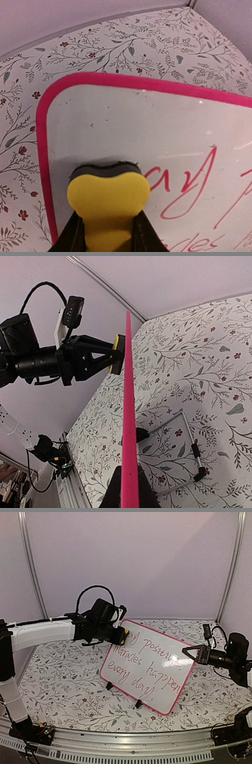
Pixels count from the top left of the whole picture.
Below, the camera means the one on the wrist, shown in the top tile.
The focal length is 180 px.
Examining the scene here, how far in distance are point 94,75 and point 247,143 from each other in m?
0.097

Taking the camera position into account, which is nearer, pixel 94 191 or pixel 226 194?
pixel 94 191

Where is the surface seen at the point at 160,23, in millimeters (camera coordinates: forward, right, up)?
(452, 106, 291)

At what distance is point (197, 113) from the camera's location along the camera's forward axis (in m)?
0.085

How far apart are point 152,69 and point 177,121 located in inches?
12.20

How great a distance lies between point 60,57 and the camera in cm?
34.5

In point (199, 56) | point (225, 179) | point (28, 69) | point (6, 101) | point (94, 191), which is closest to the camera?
point (94, 191)

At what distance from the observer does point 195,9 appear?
587 millimetres

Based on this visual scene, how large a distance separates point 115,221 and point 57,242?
0.099ft

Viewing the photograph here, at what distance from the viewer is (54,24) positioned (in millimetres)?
366

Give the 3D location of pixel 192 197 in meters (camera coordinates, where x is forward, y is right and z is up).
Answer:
(0.105, 0.044, -0.046)

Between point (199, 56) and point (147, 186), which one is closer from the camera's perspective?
point (147, 186)

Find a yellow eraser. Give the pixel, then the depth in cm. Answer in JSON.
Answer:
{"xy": [108, 202], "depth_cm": 7.7}

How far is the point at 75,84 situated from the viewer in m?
0.076

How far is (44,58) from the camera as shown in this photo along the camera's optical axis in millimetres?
339

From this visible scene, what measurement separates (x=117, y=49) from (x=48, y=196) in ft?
1.175

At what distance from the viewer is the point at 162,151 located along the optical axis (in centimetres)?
9.1

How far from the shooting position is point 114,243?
83 mm
